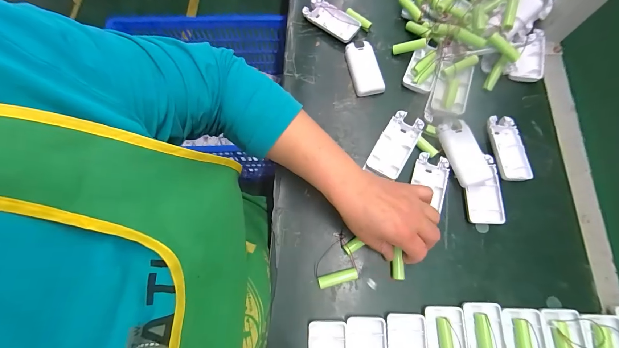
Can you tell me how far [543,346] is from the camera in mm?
320

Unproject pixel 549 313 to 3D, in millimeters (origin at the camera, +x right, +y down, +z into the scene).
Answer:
(283, 164, 325)

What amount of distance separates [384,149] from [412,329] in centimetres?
22.4

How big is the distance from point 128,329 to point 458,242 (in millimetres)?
369

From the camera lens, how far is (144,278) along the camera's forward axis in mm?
198

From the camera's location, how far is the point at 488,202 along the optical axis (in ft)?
1.193

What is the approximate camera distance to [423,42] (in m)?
0.415

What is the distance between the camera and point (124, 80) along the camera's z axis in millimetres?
219

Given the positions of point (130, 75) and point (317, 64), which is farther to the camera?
point (317, 64)

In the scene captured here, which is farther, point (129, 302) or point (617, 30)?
point (617, 30)

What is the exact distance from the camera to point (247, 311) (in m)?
0.286

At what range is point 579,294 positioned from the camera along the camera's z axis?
33.8cm

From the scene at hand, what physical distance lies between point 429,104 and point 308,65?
0.193m

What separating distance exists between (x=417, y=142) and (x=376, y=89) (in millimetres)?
102

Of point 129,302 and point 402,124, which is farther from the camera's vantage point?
point 402,124

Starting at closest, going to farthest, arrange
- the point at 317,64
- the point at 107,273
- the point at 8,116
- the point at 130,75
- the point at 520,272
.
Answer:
the point at 8,116, the point at 107,273, the point at 130,75, the point at 520,272, the point at 317,64

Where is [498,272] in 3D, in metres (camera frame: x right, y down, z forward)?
(0.242, 0.127, 0.354)

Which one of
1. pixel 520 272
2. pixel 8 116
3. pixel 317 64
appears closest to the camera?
pixel 8 116

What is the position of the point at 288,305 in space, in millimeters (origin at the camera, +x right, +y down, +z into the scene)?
(-26, 164, 345)

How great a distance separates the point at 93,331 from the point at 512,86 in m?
0.553

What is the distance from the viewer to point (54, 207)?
0.161 m

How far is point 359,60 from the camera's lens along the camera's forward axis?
0.428m

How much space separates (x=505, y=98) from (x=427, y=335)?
1.161 ft
